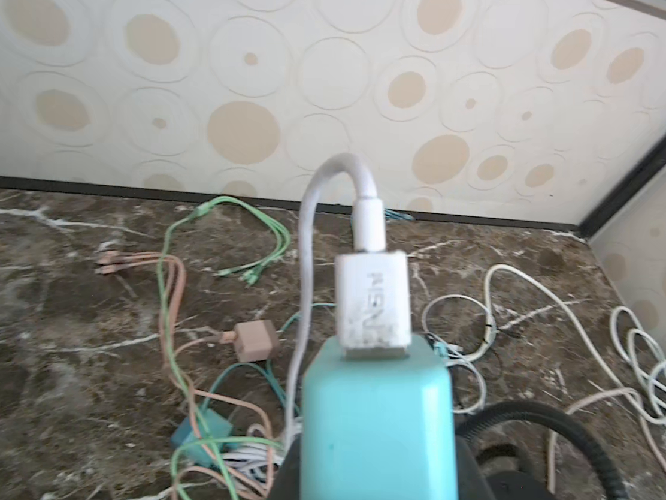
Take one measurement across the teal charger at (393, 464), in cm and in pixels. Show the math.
Real size ≈ 2.5 cm
Endpoints: (302, 464), (456, 464)
Size in pixels = 456 − 302 = 154 px
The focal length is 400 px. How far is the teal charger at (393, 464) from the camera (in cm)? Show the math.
Distance = focal length × real size / size in pixels = 400 × 2.5 / 154 = 6.5 cm
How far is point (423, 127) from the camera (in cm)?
66.2
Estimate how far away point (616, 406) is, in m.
0.628
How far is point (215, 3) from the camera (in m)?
0.464
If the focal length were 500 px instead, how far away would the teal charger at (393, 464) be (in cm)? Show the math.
Distance = focal length × real size / size in pixels = 500 × 2.5 / 154 = 8.1 cm
